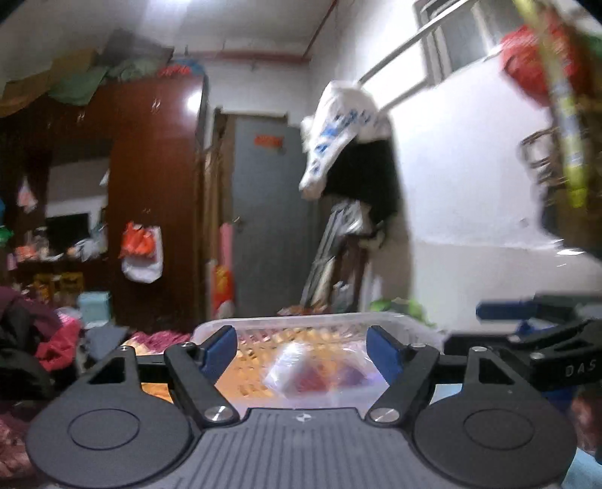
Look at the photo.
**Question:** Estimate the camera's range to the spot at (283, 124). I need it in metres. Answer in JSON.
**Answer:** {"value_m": 2.553}

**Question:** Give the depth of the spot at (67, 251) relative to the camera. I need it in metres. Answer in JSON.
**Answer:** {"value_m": 1.918}

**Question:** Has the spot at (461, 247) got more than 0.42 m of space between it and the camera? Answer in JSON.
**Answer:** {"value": true}

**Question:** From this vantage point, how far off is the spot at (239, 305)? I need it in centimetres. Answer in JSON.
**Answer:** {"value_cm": 259.8}

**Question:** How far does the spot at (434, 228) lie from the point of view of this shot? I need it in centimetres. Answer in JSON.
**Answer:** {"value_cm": 104.1}

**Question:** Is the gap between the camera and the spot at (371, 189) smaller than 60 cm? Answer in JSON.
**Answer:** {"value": false}

